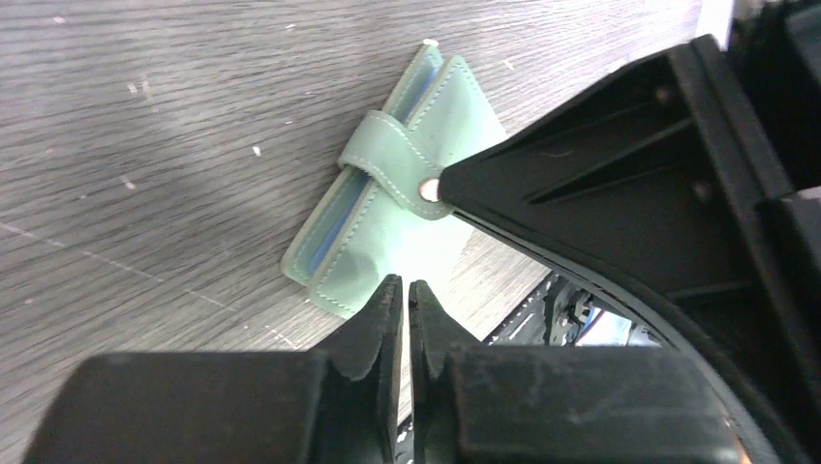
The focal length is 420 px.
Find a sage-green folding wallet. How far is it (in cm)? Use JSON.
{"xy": [375, 234], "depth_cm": 14.7}
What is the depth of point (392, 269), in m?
0.158
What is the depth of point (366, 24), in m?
0.140
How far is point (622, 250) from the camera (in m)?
0.107
